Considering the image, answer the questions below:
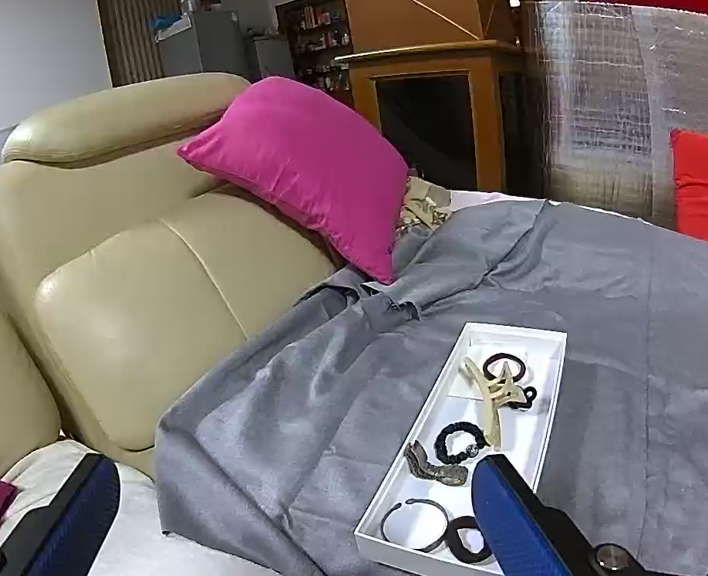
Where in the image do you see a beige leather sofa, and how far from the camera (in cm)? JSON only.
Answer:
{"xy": [137, 279], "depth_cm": 61.8}

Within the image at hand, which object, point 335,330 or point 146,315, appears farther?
point 335,330

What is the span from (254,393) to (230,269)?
0.205 meters

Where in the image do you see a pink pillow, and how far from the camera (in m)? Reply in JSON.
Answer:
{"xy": [308, 171], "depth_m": 0.730}

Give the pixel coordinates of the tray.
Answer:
[546,409]

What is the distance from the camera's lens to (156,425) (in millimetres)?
578

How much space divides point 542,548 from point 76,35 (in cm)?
475.9

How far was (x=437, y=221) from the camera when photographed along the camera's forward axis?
920mm

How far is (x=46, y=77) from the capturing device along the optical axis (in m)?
3.198

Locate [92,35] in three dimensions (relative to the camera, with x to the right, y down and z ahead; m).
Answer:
(-2.317, -2.426, 3.464)

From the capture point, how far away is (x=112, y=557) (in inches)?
14.34

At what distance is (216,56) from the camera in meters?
4.091

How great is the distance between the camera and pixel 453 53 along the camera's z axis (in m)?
1.052

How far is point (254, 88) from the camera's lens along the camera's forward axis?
0.816 meters

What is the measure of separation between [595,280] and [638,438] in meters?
0.414

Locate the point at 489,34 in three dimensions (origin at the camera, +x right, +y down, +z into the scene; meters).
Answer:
(0.357, -0.640, 1.044)

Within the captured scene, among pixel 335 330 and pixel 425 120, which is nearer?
pixel 335 330

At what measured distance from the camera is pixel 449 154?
1208 millimetres

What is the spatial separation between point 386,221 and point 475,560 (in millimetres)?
597

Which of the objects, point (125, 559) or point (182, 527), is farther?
point (182, 527)
